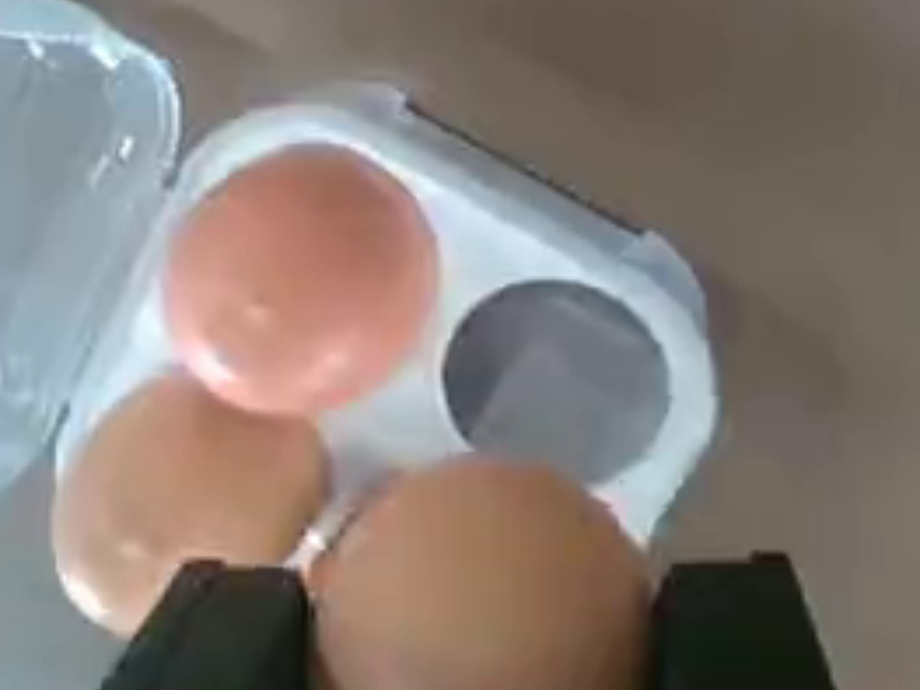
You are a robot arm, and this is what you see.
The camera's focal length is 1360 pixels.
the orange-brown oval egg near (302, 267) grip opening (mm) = 45
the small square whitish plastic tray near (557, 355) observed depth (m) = 0.268
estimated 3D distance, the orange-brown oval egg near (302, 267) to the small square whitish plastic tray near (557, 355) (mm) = 71
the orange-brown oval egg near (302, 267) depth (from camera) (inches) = 8.4
